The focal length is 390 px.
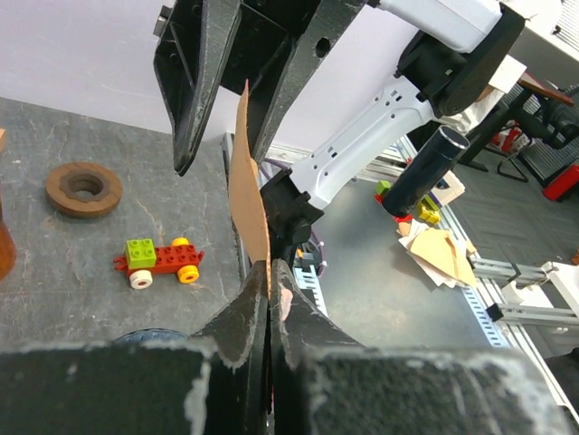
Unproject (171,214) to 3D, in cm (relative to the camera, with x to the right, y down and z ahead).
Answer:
(-18.7, -0.5, 61.4)

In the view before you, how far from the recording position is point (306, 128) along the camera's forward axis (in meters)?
0.861

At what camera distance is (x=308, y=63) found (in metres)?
0.191

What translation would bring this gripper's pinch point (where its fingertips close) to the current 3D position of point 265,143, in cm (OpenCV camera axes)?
(-0.4, -5.5, 4.1)

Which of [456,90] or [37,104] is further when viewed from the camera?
[37,104]

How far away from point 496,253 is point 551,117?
170.6 cm

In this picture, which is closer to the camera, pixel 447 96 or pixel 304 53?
pixel 304 53

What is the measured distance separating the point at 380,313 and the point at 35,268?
51.1cm

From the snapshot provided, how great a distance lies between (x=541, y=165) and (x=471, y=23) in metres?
4.193

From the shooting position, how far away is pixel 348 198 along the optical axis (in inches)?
33.63

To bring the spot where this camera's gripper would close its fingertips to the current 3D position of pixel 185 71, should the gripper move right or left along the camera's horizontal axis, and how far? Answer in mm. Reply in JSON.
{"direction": "left", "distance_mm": 43}

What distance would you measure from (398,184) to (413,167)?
0.170ft

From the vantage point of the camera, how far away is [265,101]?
19.5 centimetres

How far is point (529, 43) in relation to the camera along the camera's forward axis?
835mm

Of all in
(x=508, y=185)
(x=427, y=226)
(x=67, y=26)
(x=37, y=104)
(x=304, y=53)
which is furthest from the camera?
(x=508, y=185)

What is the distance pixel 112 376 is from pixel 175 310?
0.505 metres

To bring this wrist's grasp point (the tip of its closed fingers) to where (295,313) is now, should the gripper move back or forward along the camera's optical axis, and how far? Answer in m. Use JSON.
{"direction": "back", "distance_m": 0.057}

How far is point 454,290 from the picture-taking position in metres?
0.789

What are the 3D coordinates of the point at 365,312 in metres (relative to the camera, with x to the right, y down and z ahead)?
(0.125, 0.155, 0.648)

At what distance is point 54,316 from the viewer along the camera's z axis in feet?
1.429

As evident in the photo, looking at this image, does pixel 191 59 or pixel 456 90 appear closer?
pixel 191 59

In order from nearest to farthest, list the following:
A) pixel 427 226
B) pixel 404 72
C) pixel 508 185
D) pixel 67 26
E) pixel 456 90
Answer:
pixel 456 90 < pixel 404 72 < pixel 67 26 < pixel 427 226 < pixel 508 185

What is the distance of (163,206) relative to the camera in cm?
61.6

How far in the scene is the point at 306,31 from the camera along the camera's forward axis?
185mm

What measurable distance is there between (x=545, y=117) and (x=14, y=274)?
4.124 metres

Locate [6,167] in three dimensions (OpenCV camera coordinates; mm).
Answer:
(-404, -72, 540)

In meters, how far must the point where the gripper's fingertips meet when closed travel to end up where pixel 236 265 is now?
0.461
